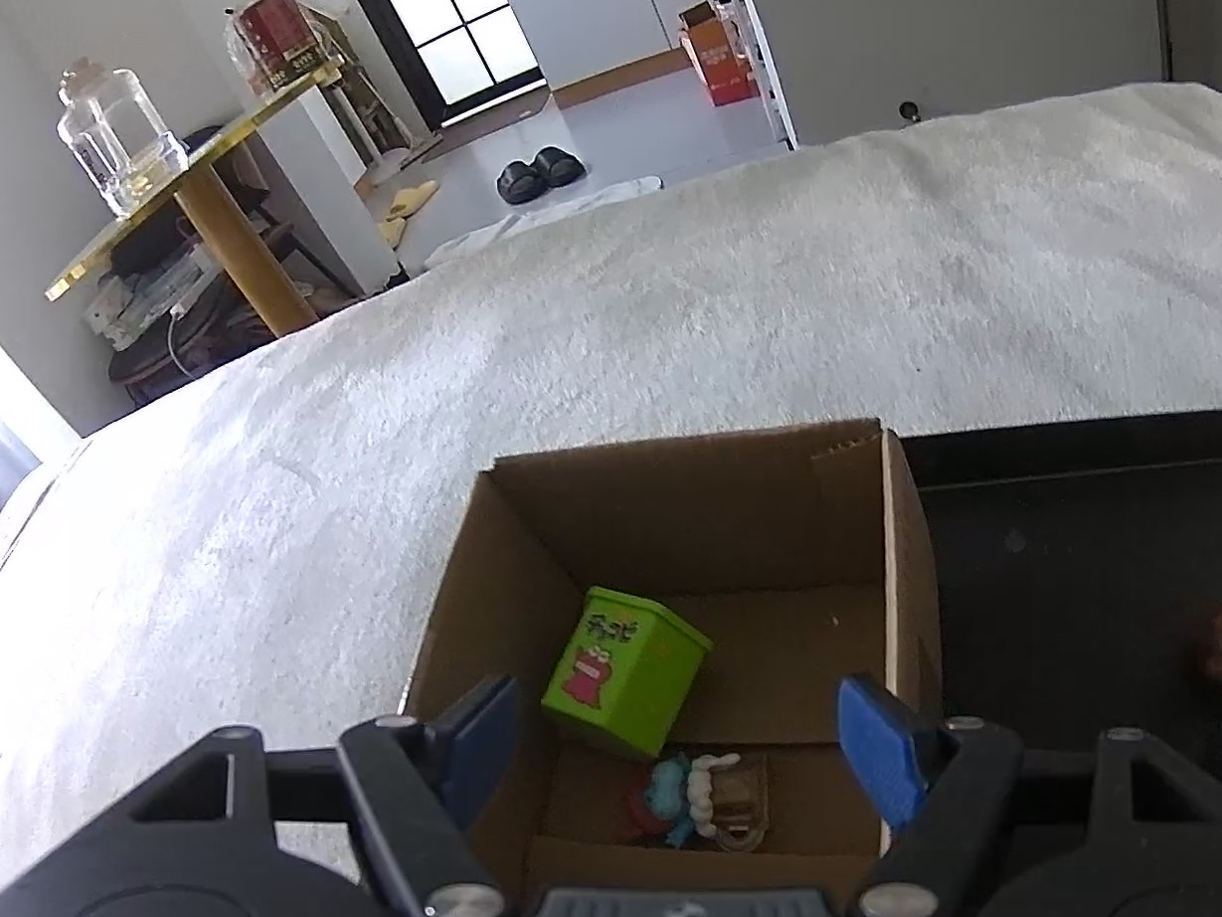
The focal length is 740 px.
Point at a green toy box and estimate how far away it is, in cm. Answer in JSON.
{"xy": [622, 680], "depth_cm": 24.7}
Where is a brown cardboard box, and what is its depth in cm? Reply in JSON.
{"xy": [788, 541], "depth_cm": 28.0}
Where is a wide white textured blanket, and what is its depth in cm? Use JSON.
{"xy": [242, 554], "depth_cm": 50.4}
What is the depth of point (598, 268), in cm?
58.6
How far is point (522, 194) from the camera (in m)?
1.93
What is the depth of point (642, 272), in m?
0.56
